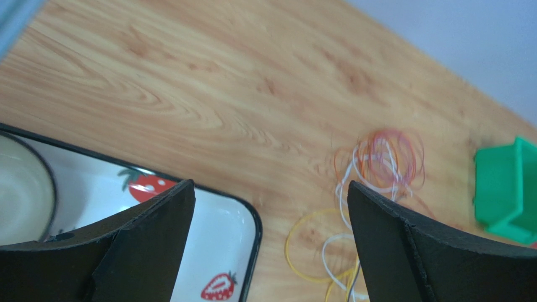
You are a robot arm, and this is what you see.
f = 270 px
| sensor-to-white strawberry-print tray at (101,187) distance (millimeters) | 297 |
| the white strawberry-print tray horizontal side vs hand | left |
